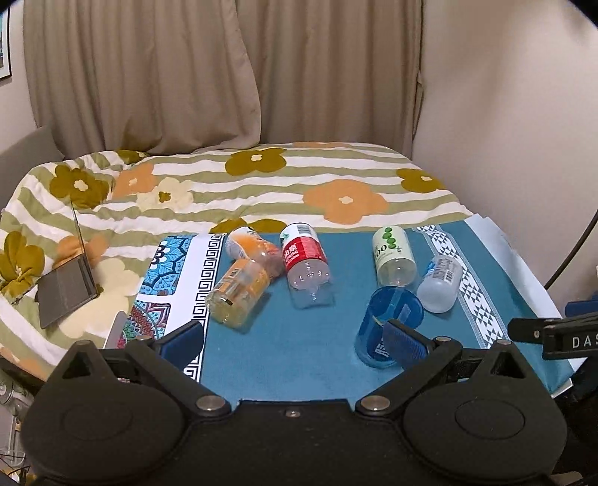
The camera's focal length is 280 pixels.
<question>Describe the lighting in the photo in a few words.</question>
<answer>Fairly even indoor lighting</answer>
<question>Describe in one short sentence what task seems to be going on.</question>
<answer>A gripper seems to be about to pick up or sort plastic bottles and containers lying on a mat.</answer>
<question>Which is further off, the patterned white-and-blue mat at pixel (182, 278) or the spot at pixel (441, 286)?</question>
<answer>The patterned white-and-blue mat</answer>
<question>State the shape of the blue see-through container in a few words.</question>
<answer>Cylindrical, like a cup</answer>
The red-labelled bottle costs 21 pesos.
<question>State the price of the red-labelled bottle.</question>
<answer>21 pesos</answer>
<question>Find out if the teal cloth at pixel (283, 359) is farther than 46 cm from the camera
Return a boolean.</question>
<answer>False</answer>
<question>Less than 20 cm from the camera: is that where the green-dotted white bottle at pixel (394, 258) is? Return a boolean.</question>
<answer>False</answer>
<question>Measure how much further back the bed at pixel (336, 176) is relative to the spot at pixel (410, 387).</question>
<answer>Approx. 98.1 cm</answer>
